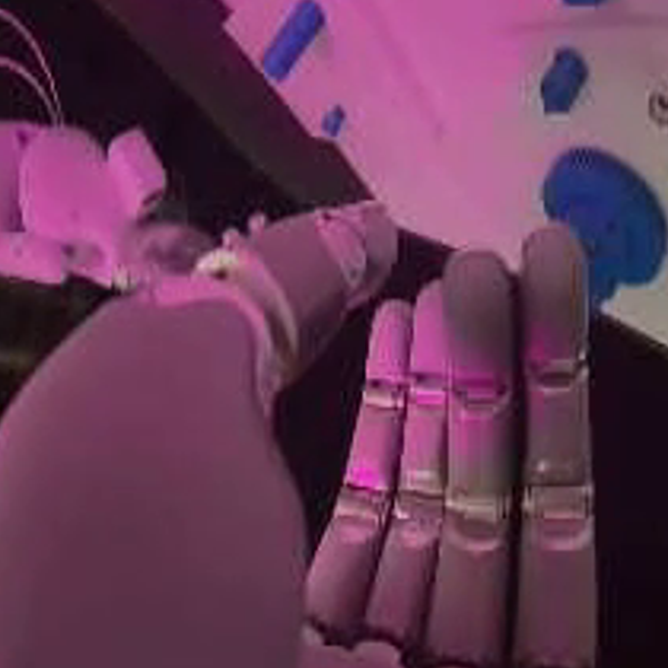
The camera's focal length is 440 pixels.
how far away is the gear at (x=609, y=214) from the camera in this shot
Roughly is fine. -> Approximately 16cm.
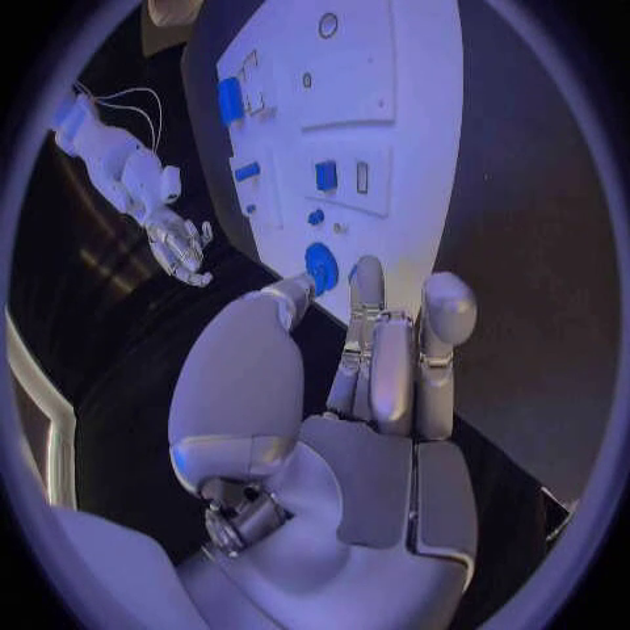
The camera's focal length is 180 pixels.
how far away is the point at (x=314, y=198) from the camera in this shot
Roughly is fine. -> Approximately 20cm.
